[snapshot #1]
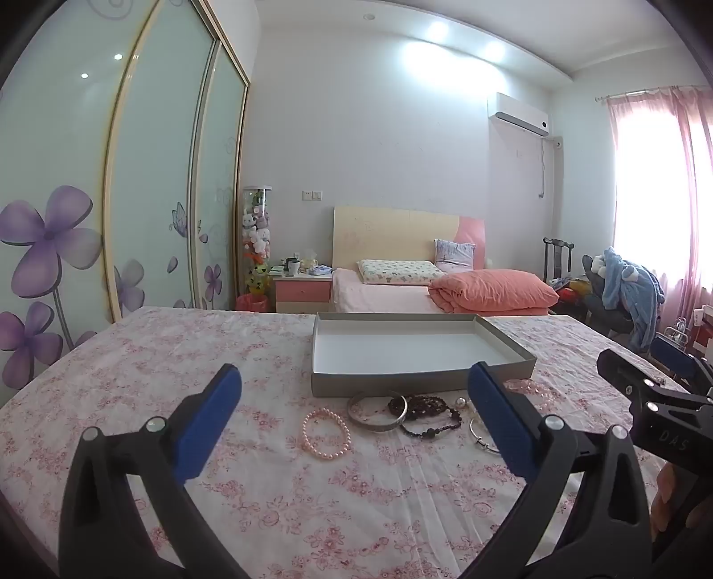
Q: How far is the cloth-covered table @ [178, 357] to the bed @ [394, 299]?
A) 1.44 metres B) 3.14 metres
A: A) 1.44 metres
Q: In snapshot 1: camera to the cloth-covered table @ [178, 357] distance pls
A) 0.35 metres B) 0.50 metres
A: A) 0.35 metres
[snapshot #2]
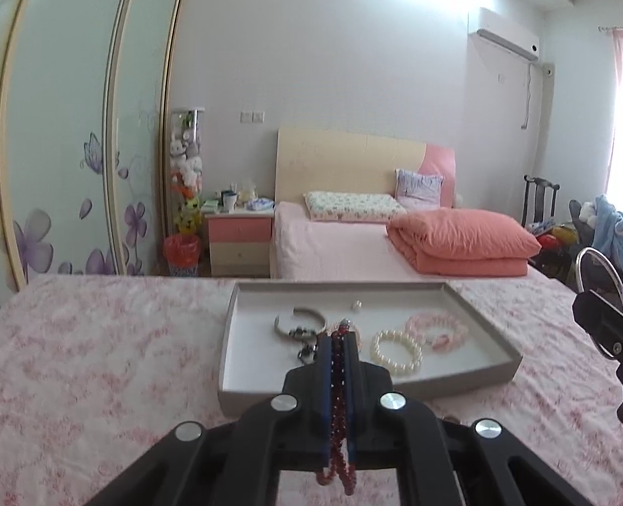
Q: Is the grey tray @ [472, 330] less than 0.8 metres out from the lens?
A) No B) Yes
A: B) Yes
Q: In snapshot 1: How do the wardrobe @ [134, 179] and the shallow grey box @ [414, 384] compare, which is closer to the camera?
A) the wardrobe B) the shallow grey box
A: B) the shallow grey box
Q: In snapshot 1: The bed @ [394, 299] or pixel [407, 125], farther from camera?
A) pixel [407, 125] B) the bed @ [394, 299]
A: A) pixel [407, 125]
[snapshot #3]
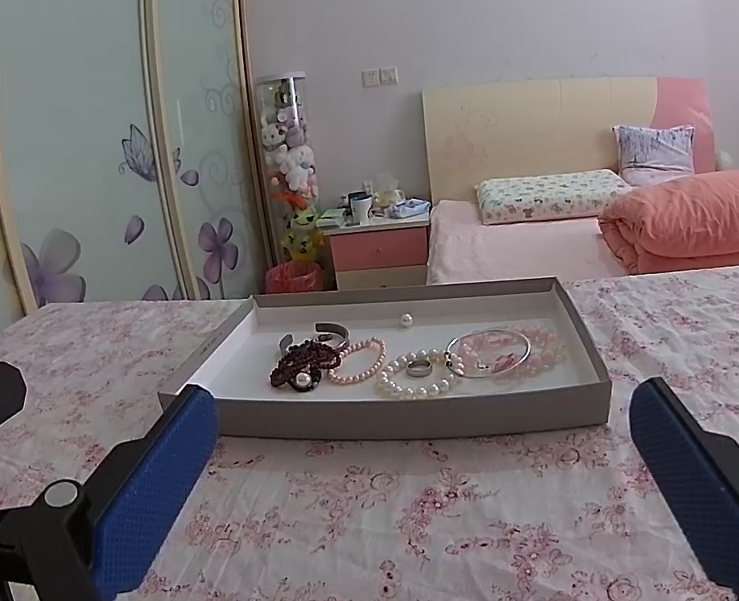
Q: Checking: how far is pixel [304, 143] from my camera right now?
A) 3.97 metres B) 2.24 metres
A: B) 2.24 metres
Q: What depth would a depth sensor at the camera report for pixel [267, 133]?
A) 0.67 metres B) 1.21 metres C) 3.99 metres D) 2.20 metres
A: D) 2.20 metres
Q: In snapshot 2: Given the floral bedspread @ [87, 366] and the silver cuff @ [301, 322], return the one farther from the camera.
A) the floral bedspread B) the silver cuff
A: B) the silver cuff
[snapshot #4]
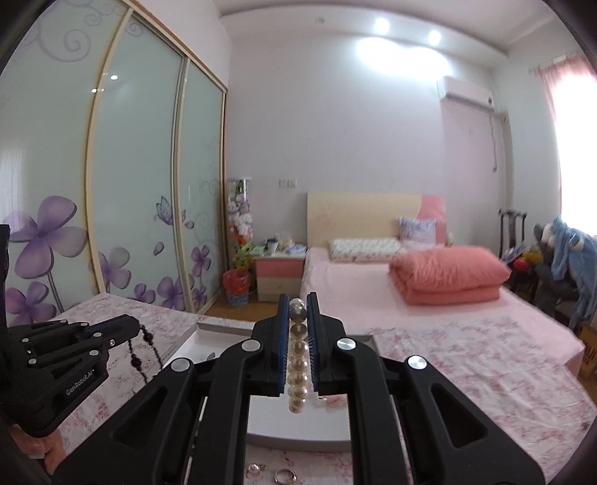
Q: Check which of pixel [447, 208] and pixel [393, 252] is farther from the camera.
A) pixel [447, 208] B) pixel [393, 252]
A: A) pixel [447, 208]
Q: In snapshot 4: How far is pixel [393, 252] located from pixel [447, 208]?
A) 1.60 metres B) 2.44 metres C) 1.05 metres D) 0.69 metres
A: C) 1.05 metres
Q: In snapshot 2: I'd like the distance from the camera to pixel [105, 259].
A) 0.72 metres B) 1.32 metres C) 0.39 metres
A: B) 1.32 metres
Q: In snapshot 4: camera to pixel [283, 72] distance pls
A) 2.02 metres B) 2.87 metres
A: A) 2.02 metres
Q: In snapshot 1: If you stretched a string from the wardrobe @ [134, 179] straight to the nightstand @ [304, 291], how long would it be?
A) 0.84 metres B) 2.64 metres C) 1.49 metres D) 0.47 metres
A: C) 1.49 metres
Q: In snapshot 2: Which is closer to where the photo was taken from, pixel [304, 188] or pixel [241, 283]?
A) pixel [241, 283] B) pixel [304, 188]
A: A) pixel [241, 283]
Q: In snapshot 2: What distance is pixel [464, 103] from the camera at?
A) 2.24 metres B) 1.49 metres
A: A) 2.24 metres
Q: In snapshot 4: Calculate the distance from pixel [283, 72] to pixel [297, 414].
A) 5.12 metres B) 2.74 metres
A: B) 2.74 metres
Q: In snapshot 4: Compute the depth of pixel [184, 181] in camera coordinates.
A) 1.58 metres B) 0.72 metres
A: A) 1.58 metres
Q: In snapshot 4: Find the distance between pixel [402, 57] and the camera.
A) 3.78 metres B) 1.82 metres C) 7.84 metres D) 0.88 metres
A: B) 1.82 metres
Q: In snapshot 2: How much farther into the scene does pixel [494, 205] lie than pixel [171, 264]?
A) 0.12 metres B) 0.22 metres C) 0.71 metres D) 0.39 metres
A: C) 0.71 metres
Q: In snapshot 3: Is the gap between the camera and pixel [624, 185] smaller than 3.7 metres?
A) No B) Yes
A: B) Yes
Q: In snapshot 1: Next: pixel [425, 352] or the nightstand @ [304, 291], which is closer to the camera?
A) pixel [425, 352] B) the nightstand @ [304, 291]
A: A) pixel [425, 352]
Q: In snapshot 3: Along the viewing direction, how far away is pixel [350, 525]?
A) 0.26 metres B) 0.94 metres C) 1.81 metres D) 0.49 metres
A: A) 0.26 metres
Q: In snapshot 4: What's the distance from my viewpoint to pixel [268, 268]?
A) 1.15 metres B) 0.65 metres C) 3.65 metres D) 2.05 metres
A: D) 2.05 metres
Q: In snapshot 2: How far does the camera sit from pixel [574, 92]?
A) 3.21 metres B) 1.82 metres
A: B) 1.82 metres
